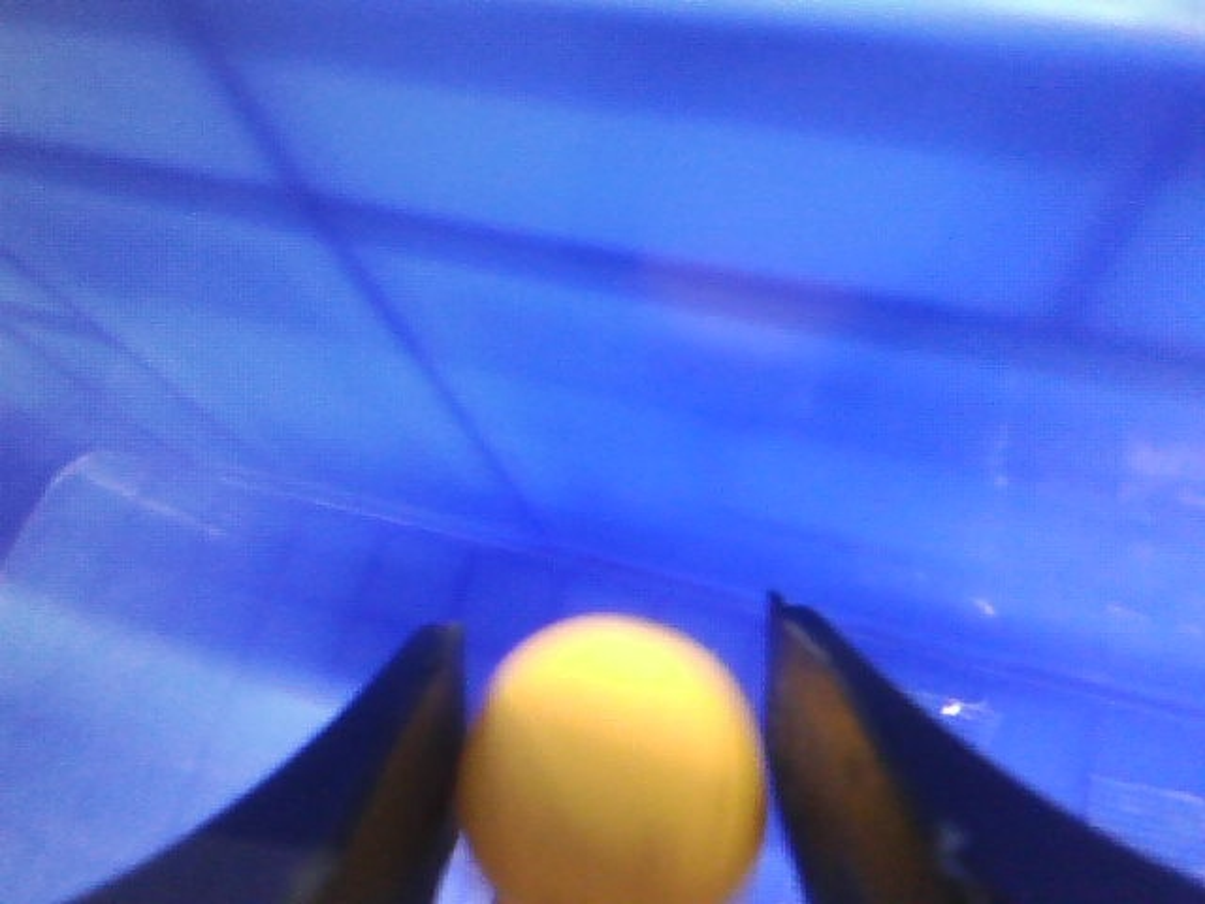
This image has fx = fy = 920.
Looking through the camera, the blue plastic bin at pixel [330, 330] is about 11.9 centimetres away.
